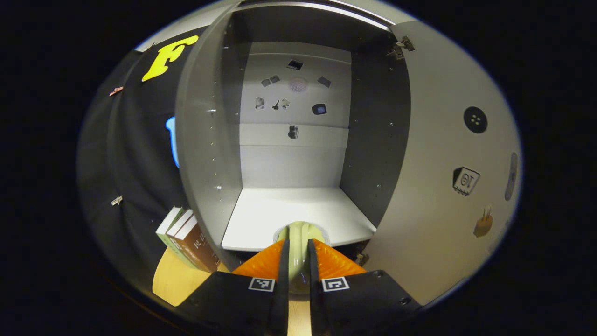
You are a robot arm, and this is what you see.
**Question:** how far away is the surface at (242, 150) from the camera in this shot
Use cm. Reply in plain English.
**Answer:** Relative to the camera, the surface at (242, 150) sits at a depth of 45.4 cm.

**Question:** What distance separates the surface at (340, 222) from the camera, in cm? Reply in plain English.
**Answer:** In camera coordinates, the surface at (340, 222) has a depth of 33.1 cm.

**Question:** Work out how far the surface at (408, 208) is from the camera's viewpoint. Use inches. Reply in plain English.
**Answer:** The surface at (408, 208) appears at a camera distance of 7.8 in.

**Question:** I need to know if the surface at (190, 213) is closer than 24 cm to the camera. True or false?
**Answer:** false

